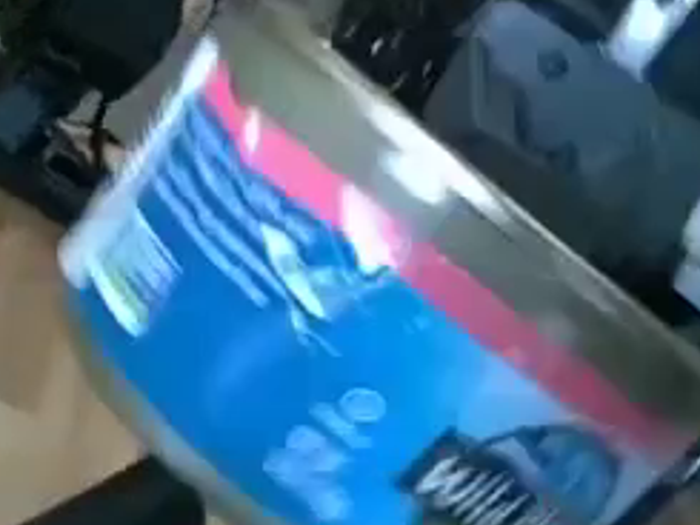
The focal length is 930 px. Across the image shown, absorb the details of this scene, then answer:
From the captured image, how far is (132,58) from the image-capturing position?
579 mm

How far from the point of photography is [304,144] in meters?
0.129

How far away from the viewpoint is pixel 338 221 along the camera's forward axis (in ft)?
0.421

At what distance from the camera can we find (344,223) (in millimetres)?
128

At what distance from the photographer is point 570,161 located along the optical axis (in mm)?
189

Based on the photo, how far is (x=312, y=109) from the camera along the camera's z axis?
12.9 cm

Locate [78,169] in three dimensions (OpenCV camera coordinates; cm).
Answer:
(-18.3, -6.2, 64.6)

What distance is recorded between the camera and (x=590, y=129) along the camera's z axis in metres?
0.189

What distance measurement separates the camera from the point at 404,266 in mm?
127

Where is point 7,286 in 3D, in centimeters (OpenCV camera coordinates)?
(-19.1, 1.5, 53.1)

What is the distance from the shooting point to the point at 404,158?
12.5 centimetres
